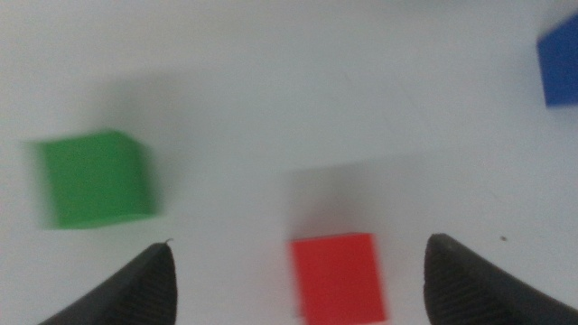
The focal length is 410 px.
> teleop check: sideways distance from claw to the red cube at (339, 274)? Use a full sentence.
I need to move sideways to line up with the red cube at (339, 274), and the move is 2.5 cm right.
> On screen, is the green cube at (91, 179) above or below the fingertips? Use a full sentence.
In the 2D image, the green cube at (91, 179) is above the fingertips.
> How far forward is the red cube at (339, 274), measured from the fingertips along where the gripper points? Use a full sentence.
Depth-wise, along the approach, the red cube at (339, 274) lies in front of the fingers by 9.5 cm.
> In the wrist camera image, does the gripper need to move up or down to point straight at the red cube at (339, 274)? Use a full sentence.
Going by the hand-eye camera, the hand must shift toward the red cube at (339, 274) down.
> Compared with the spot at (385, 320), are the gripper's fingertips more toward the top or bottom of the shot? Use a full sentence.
The gripper's fingertips are closer to the top edge than the spot at (385, 320).
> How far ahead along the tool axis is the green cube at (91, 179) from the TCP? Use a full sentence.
In the gripper's forward direction, the gap from the tips to the green cube at (91, 179) measures 11.4 cm.
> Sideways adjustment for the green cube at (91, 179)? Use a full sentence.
Taken left-right from the claw, the green cube at (91, 179) is located 11.6 cm left.
